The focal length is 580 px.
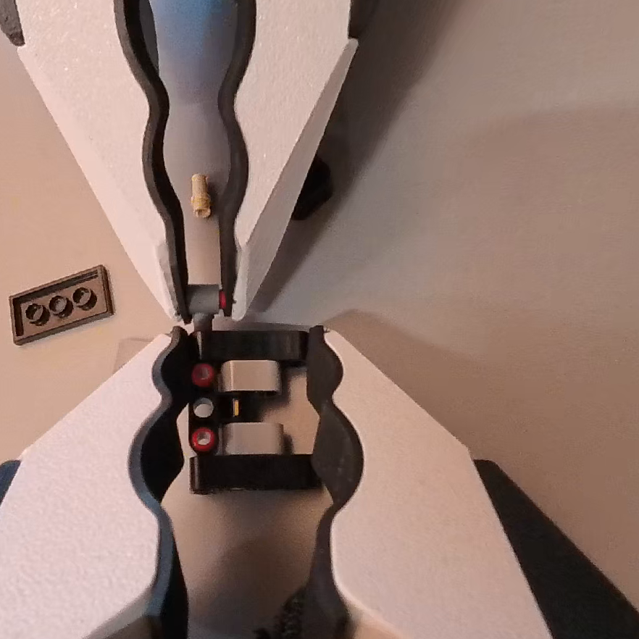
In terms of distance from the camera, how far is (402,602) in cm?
6.8

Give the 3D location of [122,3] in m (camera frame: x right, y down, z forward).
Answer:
(-0.037, -0.056, 0.111)

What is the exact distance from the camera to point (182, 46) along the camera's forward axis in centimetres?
19.9

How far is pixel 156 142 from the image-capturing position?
0.122 m

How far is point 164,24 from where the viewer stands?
203mm

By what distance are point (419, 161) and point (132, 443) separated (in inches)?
4.54

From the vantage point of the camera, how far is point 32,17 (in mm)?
108

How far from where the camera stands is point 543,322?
15.0 centimetres

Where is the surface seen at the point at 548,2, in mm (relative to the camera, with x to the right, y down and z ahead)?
(59, -83, 183)

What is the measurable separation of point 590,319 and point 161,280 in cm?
10.1

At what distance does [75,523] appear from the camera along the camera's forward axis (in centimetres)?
7.4

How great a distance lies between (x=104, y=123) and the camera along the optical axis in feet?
0.382

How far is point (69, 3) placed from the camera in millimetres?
109

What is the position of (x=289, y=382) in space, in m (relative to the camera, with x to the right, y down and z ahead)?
(-0.009, 0.018, 0.152)
